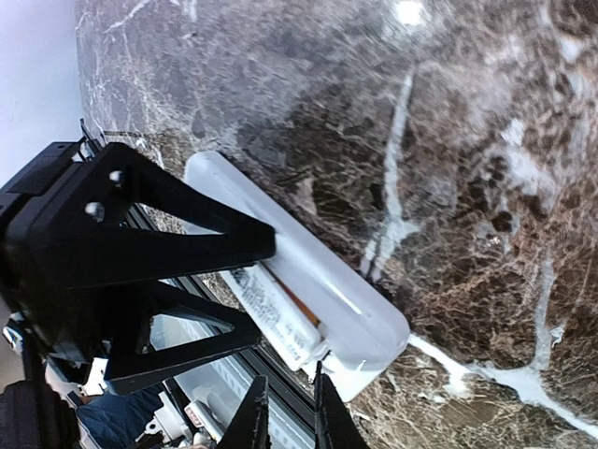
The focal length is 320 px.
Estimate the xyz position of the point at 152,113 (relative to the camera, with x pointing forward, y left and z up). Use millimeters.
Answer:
(213, 102, 83)

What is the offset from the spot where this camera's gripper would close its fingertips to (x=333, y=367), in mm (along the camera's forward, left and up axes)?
(22, -16, -3)

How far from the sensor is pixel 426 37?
67 millimetres

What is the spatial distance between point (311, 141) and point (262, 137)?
0.03 m

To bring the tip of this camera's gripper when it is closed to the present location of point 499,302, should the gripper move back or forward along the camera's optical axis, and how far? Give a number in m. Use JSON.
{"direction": "back", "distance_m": 0.018}

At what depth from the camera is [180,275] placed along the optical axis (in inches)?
3.84

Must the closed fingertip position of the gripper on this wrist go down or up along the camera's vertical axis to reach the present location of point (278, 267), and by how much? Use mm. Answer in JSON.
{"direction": "up", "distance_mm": 36}

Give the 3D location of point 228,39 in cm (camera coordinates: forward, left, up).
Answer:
(12.4, 2.7, 8.2)

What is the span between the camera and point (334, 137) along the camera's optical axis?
0.10 meters

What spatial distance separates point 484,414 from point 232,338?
0.367 ft

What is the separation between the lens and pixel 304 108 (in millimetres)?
107

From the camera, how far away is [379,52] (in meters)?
0.08

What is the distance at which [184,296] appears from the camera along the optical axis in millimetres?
154

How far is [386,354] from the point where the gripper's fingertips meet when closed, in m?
0.03

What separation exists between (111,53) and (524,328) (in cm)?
37.4

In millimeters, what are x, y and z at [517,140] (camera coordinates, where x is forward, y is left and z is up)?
(60, -53, 20)

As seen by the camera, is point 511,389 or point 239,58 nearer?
point 511,389

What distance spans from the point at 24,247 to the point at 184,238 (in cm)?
5.1

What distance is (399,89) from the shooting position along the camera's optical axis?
0.08 meters

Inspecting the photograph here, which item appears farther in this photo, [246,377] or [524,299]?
[246,377]

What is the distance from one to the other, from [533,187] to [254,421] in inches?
3.41

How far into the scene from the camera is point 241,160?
0.15m

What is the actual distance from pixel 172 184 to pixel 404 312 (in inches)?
3.85

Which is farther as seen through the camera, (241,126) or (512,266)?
(241,126)

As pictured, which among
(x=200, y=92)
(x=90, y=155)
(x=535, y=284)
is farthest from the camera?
(x=90, y=155)

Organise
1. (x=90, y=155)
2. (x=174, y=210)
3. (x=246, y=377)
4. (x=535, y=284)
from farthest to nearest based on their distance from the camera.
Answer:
(x=90, y=155)
(x=246, y=377)
(x=174, y=210)
(x=535, y=284)

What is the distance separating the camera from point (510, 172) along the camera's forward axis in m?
0.06
